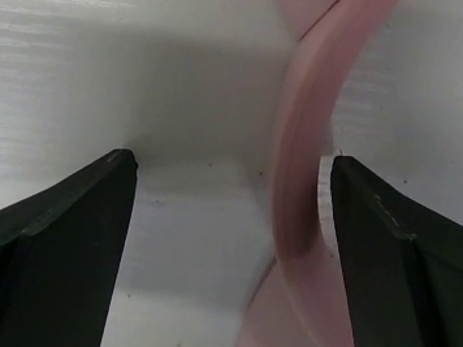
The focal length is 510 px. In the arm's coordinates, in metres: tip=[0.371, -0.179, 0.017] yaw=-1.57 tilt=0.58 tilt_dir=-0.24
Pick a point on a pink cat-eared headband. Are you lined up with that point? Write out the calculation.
Pink cat-eared headband: pixel (302, 115)
Spot straight below the gripper: (226, 154)
Gap right in the picture ≈ 0.018 m
Gap up in the picture ≈ 0.018 m
Picture right, in the arm's axes = (cos(yaw), sin(yaw)) = (cos(-1.57), sin(-1.57)) = (0.001, -1.000)
Picture up, in the arm's axes = (-sin(yaw), cos(yaw)) = (1.000, 0.001)
Move = gap right · picture right + gap up · picture up = 0.018 · (0.001, -1.000) + 0.018 · (1.000, 0.001) = (0.018, -0.018) m
Target = tip + move = (0.371, -0.179) + (0.018, -0.018) = (0.389, -0.197) m
Length of the move = √(0.018² + (-0.018)²) = 0.025 m
Lined up (within 0.02 m)? 0.025 ≥ 0.02, so no
